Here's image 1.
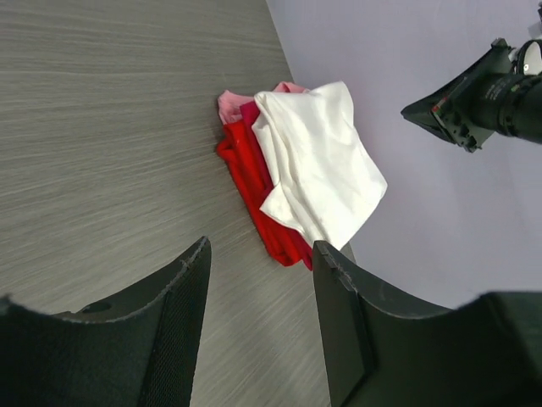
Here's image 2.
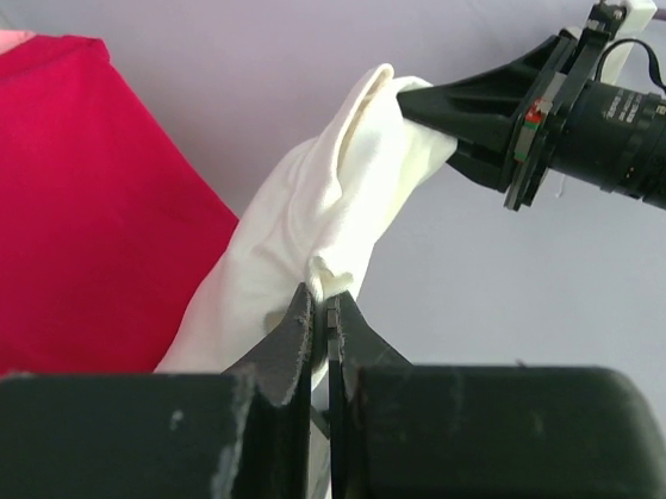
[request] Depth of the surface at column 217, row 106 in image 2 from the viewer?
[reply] about 39.2 centimeters
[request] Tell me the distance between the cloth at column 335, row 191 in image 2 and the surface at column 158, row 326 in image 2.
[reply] about 17.6 centimeters
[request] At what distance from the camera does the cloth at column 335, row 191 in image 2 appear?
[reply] about 17.1 centimeters
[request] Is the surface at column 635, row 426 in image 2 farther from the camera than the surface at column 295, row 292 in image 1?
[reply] no
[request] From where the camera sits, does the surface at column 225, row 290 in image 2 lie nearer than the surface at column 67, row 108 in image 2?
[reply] yes
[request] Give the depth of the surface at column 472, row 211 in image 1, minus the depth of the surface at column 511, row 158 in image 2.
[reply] 26.1 centimeters
